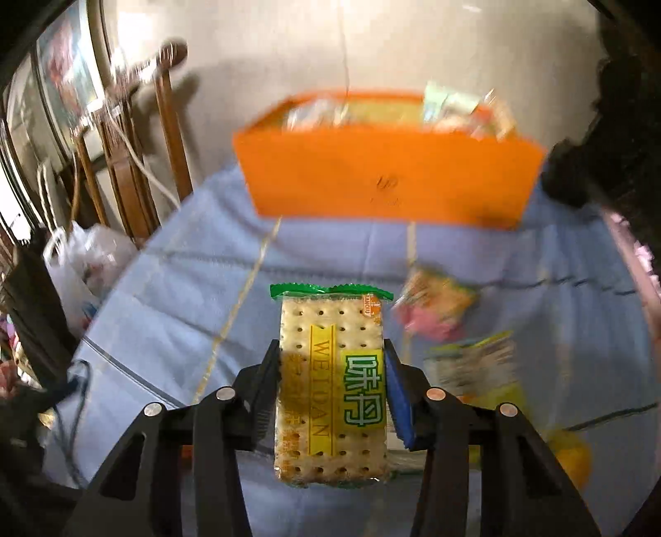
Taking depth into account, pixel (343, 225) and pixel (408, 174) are 98 millimetres apart.
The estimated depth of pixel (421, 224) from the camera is 281 millimetres.
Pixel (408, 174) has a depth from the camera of 230 millimetres.
